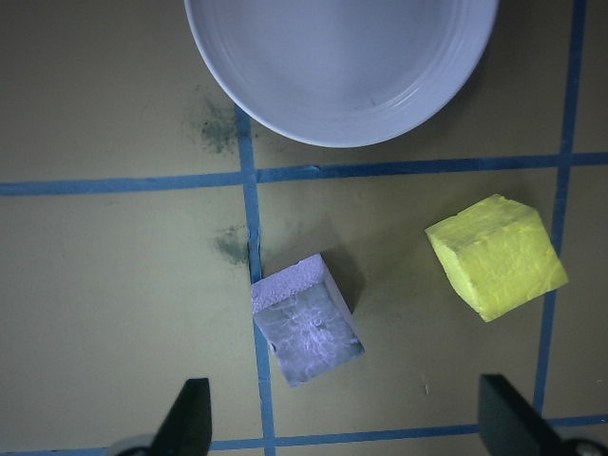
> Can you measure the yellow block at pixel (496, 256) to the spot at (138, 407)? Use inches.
12.3
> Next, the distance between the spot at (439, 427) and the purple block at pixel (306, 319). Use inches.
7.6
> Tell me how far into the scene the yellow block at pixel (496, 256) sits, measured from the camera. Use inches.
11.4
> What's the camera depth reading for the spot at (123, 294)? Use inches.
13.6
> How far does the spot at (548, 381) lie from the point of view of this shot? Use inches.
15.1
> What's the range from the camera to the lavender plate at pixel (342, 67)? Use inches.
12.1
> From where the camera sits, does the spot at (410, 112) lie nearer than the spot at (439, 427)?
yes
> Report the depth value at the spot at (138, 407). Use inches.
14.7
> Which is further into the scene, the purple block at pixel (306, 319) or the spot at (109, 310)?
spot at (109, 310)
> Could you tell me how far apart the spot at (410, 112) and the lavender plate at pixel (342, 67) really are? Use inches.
2.2
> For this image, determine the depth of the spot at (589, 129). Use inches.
12.9
